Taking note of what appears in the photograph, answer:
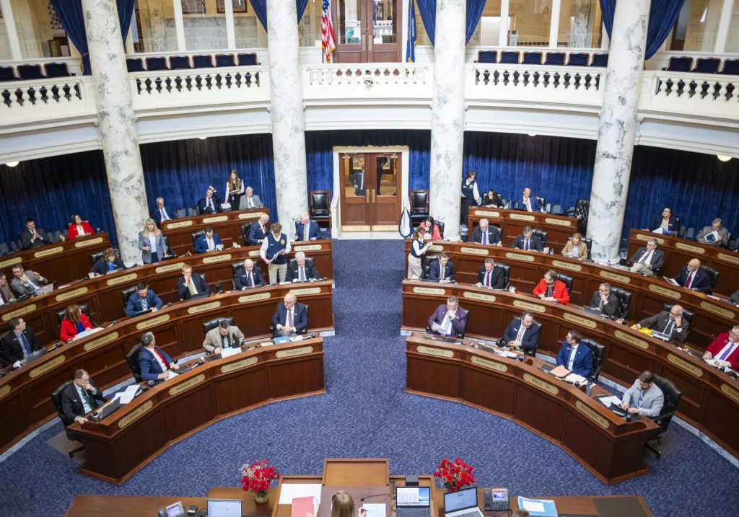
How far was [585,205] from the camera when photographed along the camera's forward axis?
12977 millimetres

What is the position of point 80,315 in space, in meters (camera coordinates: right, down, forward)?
(-3.87, 0.76, 8.26)

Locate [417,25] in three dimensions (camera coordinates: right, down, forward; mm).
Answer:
(1071, -5200, 13742)

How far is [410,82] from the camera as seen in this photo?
484 inches

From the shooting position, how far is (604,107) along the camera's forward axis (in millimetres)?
10617

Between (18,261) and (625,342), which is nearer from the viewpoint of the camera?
(625,342)

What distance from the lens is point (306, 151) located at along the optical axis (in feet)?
47.6

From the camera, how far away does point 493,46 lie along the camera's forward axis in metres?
13.4

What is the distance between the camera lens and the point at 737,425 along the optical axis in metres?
6.69

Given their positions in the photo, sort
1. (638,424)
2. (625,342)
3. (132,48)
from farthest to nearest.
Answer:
(132,48), (625,342), (638,424)

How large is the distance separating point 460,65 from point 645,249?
4722 millimetres

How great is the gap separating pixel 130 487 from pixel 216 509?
6.62ft

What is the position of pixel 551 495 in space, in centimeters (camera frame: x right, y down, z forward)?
(191, 249, 648)

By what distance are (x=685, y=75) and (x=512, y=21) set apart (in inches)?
178

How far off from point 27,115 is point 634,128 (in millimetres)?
10165

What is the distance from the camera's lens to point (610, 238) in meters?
11.1

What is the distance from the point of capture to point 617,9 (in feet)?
33.0

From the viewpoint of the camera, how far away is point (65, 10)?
35.4 feet

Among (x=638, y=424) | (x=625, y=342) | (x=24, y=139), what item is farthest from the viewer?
(x=24, y=139)

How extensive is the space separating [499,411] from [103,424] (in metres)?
4.63

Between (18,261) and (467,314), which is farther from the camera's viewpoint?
(18,261)

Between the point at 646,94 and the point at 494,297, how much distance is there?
4.60 metres
